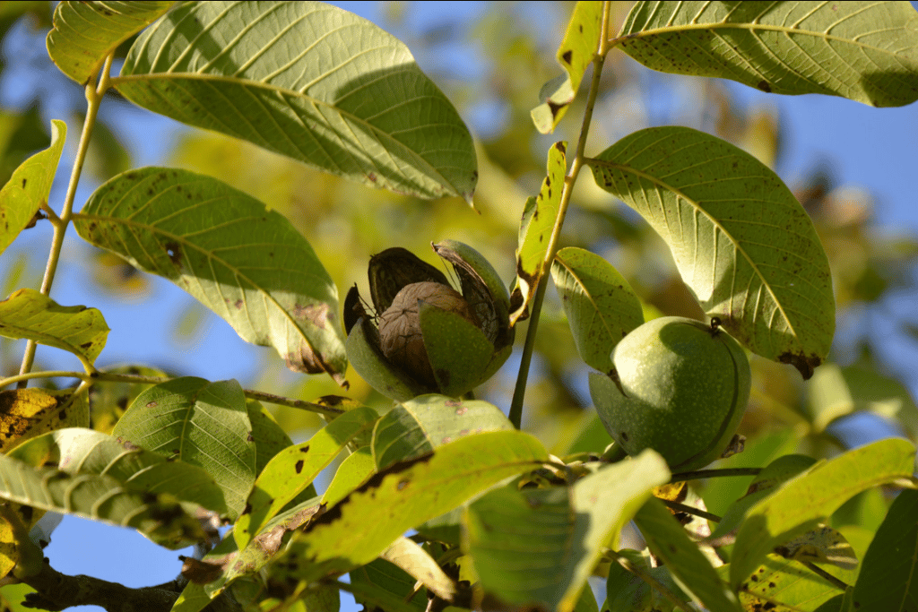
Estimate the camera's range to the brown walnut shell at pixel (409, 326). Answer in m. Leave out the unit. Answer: 0.297
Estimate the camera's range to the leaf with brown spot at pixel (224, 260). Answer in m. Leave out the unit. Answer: 0.314
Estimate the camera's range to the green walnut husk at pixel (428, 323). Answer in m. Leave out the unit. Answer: 0.289
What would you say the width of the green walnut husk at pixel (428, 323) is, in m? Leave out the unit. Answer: 0.050
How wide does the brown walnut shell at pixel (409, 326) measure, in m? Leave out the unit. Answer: 0.028
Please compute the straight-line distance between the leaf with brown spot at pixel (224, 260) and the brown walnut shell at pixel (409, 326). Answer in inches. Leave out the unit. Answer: 2.5
